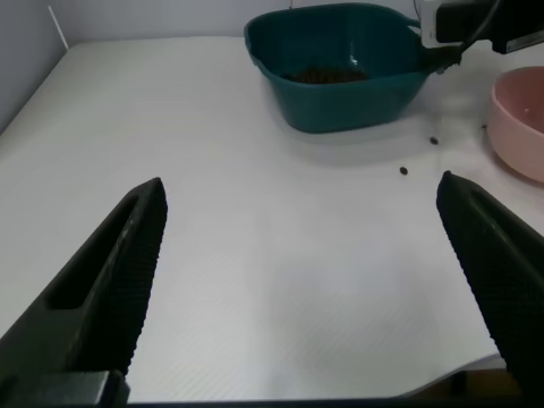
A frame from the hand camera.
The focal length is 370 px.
What is the depth value of the spot at (x=490, y=217)? Reply in plain English. Estimated at 9.4 cm.
In this picture, how far from the camera is the spot at (x=183, y=86)? Reply in plain English. Maybe 52.3 cm.
Find the depth of the spot at (x=75, y=153). Reply in plain English. The spot at (x=75, y=153) sits about 42.5 cm away.
